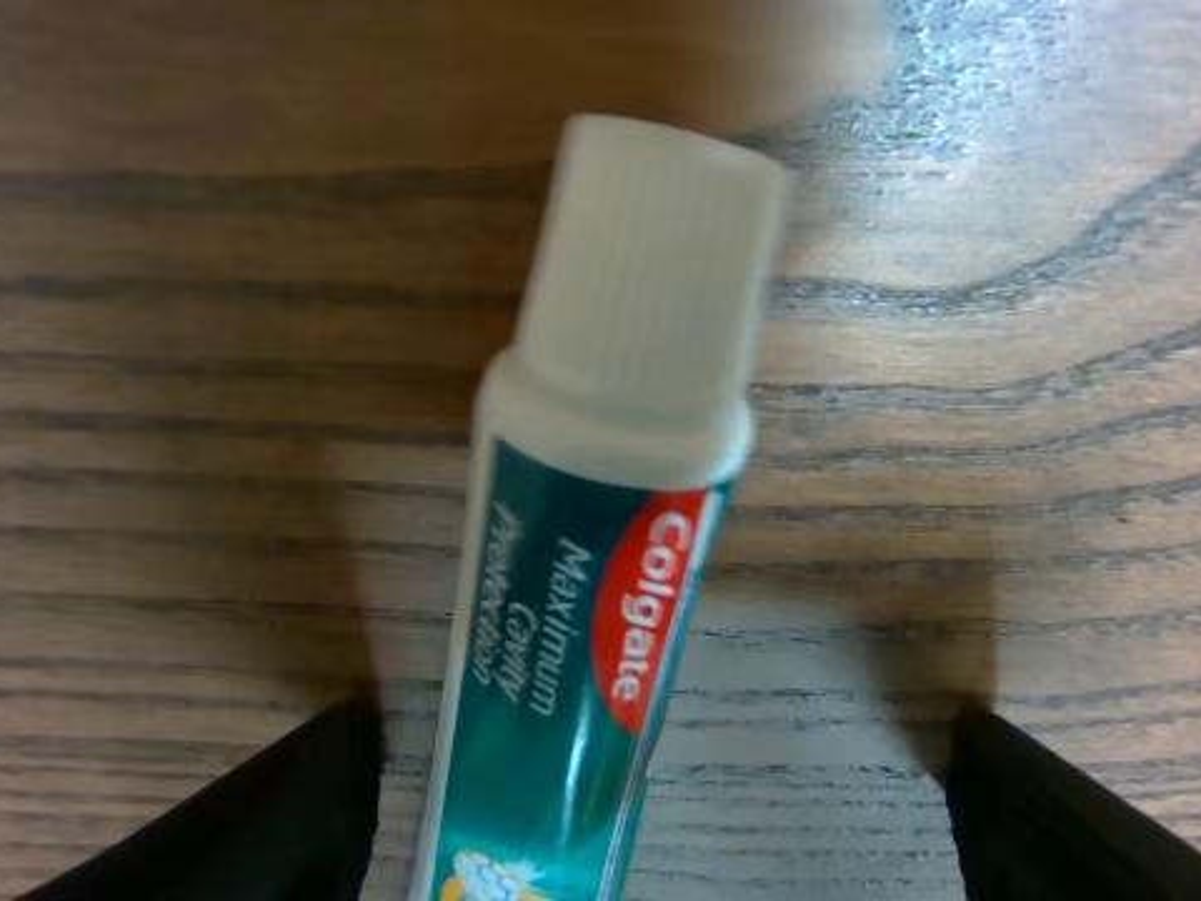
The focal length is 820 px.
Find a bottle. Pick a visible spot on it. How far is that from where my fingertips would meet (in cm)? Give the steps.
Where the fingertips would meet: at (660, 741), depth ≈ 9.5 cm
Bottle: at (611, 426), depth ≈ 6.6 cm
Forward = object depth - fingertip depth = 6.6 - 9.5 = -2.9 cm
Right of the fingertips ≈ -0.4 cm
Down from the fingertips ≈ -3.6 cm
Total distance = sqrt(forward^2 + right^2 + down^2) = sqrt((-2.9)^2 + (-0.4)^2 + (-3.6)^2) = 4.6 cm
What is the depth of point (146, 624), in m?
0.091
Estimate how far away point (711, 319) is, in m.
0.067
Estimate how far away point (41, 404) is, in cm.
8.1
